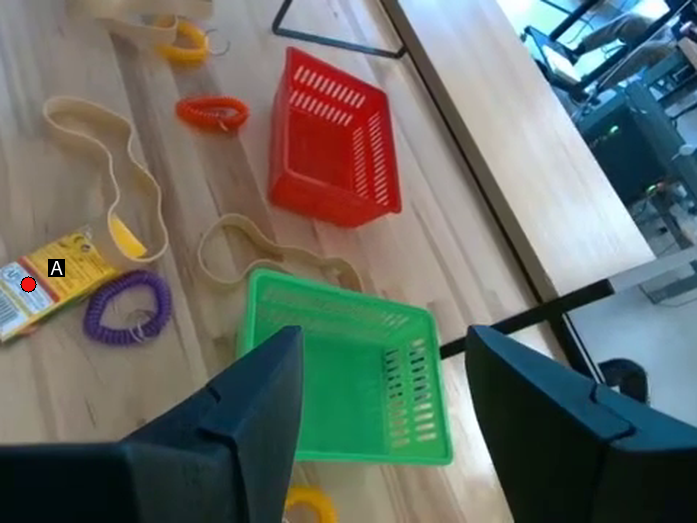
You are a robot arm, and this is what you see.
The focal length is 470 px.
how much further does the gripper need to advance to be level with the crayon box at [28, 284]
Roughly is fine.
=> 0.15 meters
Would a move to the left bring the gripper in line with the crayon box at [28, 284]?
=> Yes
